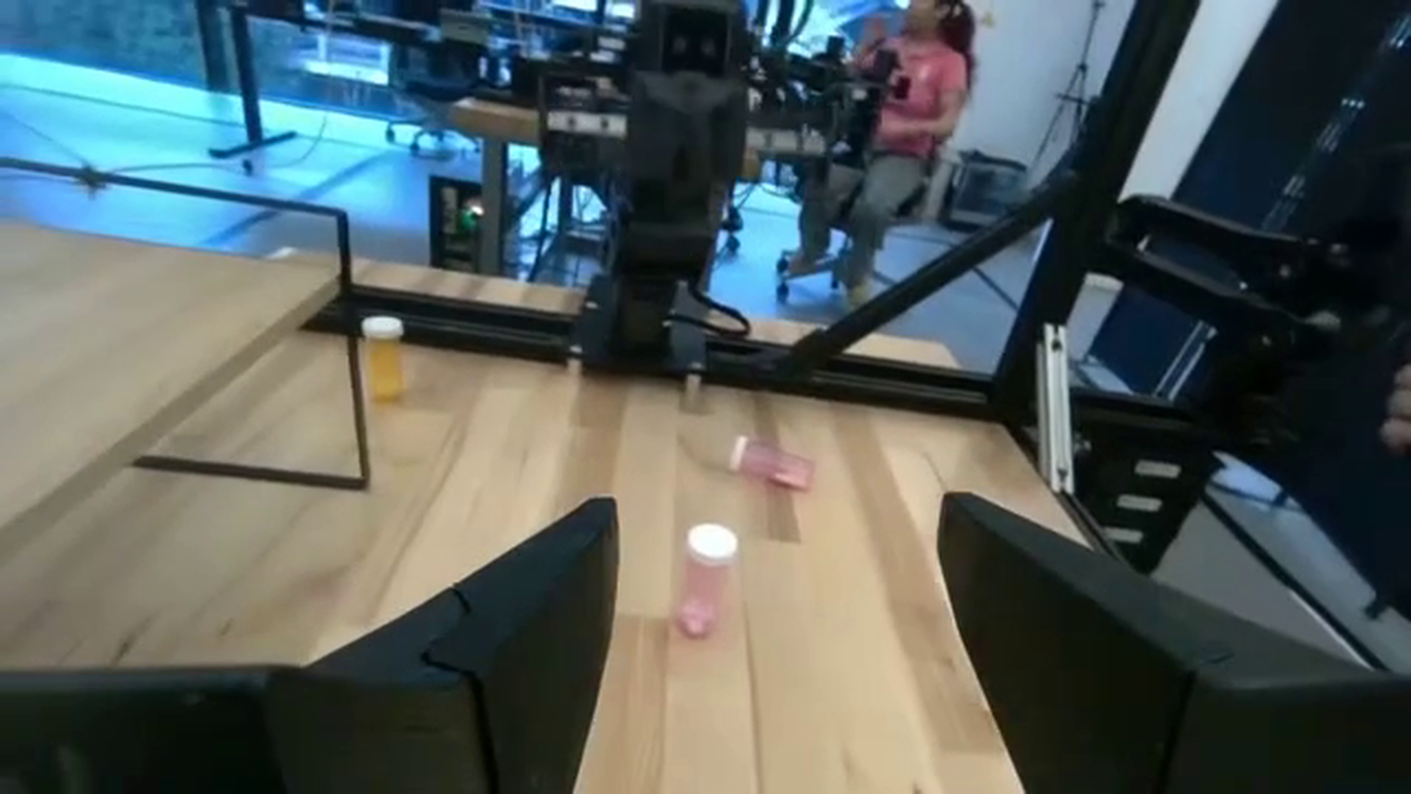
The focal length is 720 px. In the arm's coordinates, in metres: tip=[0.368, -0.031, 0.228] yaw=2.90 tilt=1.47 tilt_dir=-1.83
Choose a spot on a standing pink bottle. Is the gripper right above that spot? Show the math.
Standing pink bottle: at (706, 578)
Spot straight below the gripper: below the picture
Offset right in the picture ≈ 0.018 m
Offset up in the picture ≈ 0.212 m
Picture right, in the arm's axes = (cos(yaw), sin(yaw)) = (cos(2.90), sin(2.90)) = (-0.971, 0.239)
Picture up, in the arm's axes = (-sin(yaw), cos(yaw)) = (-0.239, -0.971)
Move = offset right × picture right + offset up × picture up = 0.018 × (-0.971, 0.239) + 0.212 × (-0.239, -0.971) = (-0.068, -0.202) m
Target = tip + move = (0.368, -0.031) + (-0.068, -0.202) = (0.300, -0.233) m
Distance to move = √((-0.068)² + (-0.202)²) = 0.213 m
Lined up (within 0.02 m)? 0.213 ≥ 0.02, so no
